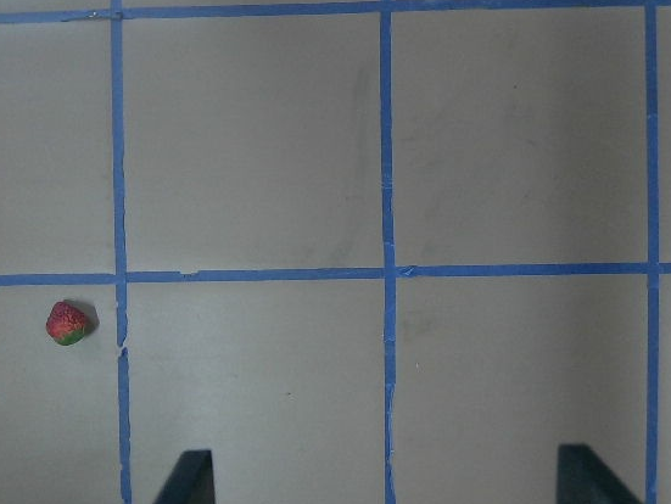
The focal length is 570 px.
Using depth, how far is point (591, 183) from point (259, 363)?
Answer:
33.8 cm
What's the length of the vector from point (447, 493) to point (316, 43)?
Answer:
42.3 cm
Let me check the distance from point (250, 348) to point (225, 150).
Answer:
18.0 cm
What's the depth to point (250, 348)?
Answer:
51.3 cm
Quick one: depth of point (649, 82)?
Answer:
49.9 cm
Checking: how far is point (447, 493) from my camera right now?
Answer:
51.1 cm
Estimate the distance from the camera to point (259, 363).
Answer:
51.3 cm
